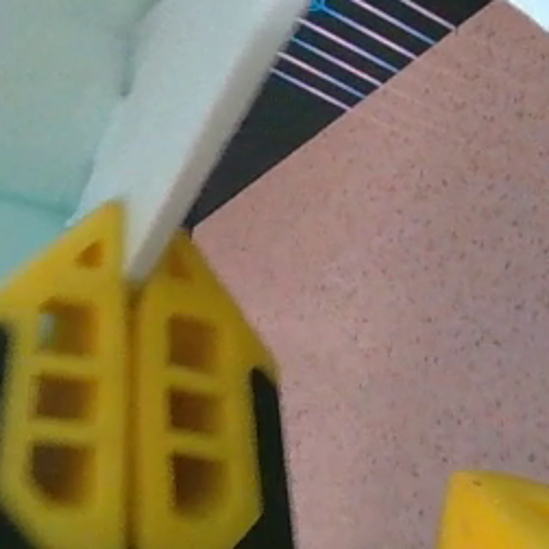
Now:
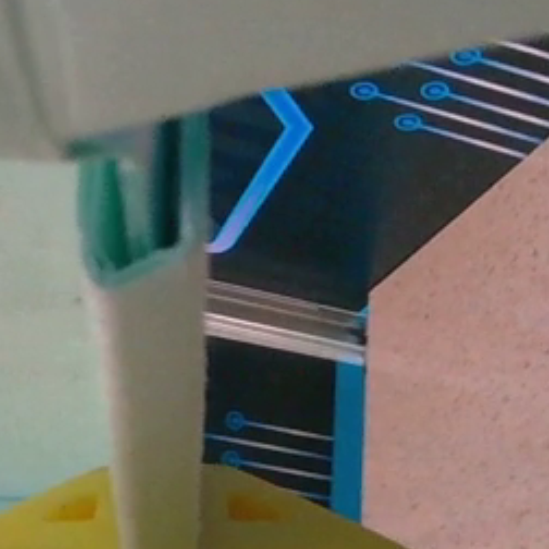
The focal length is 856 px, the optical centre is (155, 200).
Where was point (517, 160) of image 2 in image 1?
[341, 111]
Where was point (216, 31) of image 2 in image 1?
out of view
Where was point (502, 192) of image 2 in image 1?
[324, 140]
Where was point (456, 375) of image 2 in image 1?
[261, 299]
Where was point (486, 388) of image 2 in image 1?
[286, 309]
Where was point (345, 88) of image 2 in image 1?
hidden
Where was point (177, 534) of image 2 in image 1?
on the gripper
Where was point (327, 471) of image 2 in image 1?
hidden
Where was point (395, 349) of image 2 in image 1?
hidden
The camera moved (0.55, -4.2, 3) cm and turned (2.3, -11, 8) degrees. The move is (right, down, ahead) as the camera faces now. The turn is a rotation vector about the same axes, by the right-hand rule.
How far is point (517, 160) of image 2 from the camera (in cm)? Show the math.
In image 1: (341, 111)
Lens distortion: small
With the camera's turn undone = (341, 111) rotated by (-2.3, 11, -8) degrees = (508, 103)
Parallax in y = 103 − 160 = -57 px
Pixels from centre = 103 − 200 = -97 px
Depth = (focal length × move down − pixels from centre × move ahead) / parallax = (856 × (-4.2) − (-97) × 3) / (-57) = (-3595.2 − (-291)) / (-57) = -3304.2 / (-57) = 58.0 cm
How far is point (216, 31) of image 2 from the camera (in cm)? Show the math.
In image 1: out of view, so can't triangulate
Estimated depth ≈ 4.1 cm
